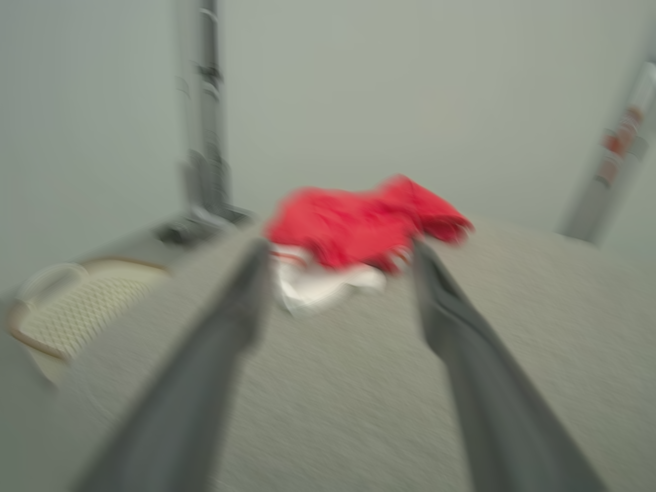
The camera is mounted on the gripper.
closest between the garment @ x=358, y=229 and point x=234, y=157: the garment @ x=358, y=229
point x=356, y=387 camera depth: 243 mm
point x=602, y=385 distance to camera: 249 mm
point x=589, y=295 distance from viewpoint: 343 mm
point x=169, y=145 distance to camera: 887 mm
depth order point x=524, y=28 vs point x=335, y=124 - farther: point x=335, y=124
